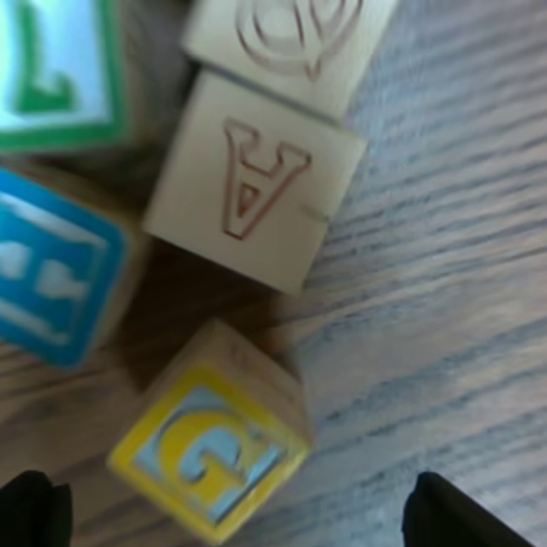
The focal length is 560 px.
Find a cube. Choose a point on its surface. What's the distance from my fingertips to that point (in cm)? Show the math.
Where the fingertips would meet: pixel (211, 503), depth ≈ 9.5 cm
Cube: pixel (212, 450), depth ≈ 10.8 cm
Forward = object depth − fingertip depth = 10.8 − 9.5 = 1.3 cm
Right of the fingertips ≈ 0.0 cm
Down from the fingertips ≈ -0.6 cm
Straight-line distance = √(forward² + right² + down²) = √(1.3² + 0.0² + (-0.6)²) = 1.4 cm
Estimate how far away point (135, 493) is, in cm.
14.7
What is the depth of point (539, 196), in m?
0.118
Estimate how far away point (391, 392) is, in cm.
13.2
